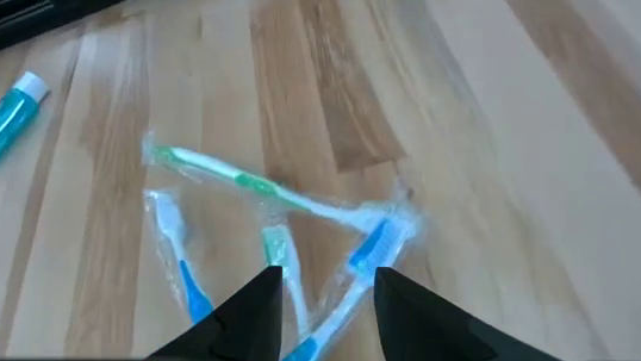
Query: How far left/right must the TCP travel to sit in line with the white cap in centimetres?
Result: Probably 24.6 cm left.
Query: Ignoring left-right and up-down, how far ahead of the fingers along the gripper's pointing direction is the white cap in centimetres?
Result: 26.9 cm along the approach axis.
